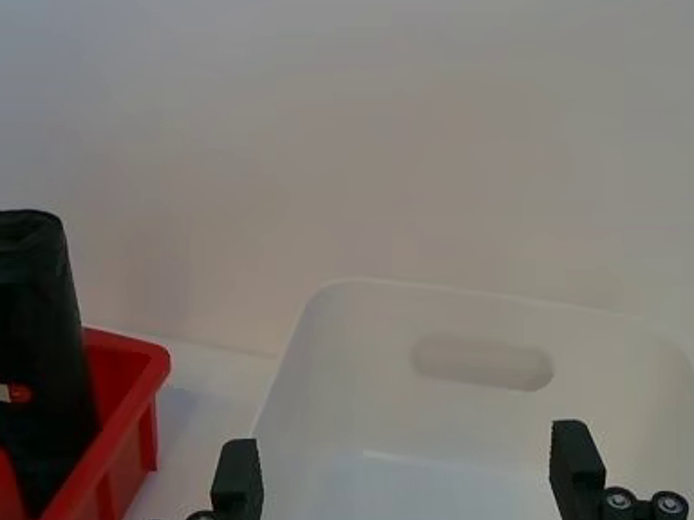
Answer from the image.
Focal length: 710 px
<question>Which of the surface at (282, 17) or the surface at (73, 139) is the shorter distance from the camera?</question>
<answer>The surface at (282, 17), it seems.</answer>
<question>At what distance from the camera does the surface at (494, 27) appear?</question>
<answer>14.3 in, roughly.</answer>
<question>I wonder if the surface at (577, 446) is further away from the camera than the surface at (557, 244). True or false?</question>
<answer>False</answer>
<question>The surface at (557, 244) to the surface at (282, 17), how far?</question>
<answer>It comes to 8.0 in.</answer>
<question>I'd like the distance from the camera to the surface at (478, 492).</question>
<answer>15.8 in from the camera.</answer>
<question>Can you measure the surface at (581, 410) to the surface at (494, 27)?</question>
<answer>About 8.3 in, straight-line.</answer>
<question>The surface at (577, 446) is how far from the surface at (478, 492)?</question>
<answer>About 10.4 in.</answer>
